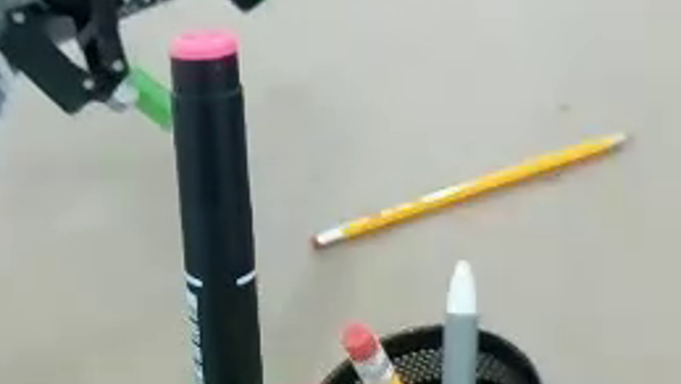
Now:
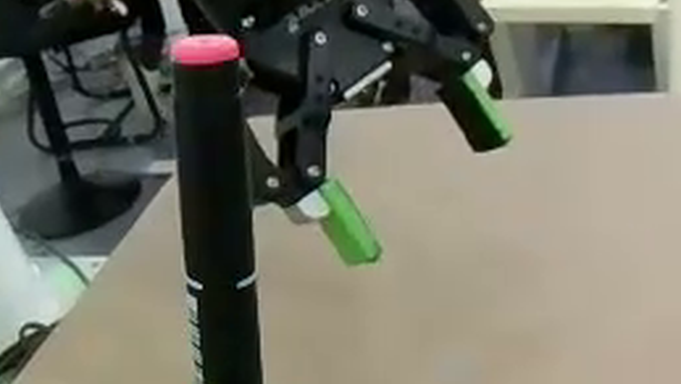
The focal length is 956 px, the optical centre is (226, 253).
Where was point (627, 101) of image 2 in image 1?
out of view
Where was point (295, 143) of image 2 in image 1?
[96, 49]
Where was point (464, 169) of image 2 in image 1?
[245, 32]
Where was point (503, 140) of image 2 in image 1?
out of view
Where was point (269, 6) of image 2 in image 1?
out of view
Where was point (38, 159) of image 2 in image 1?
out of view
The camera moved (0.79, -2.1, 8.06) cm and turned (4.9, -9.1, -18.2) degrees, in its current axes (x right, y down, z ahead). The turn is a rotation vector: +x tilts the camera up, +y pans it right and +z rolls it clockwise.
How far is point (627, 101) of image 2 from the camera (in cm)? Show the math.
Same point in image 1: out of view, so can't triangulate
Depth by eye ≈ 65.4 cm
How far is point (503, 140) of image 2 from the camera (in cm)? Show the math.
Same point in image 1: out of view, so can't triangulate
Depth by eye ≈ 42.3 cm
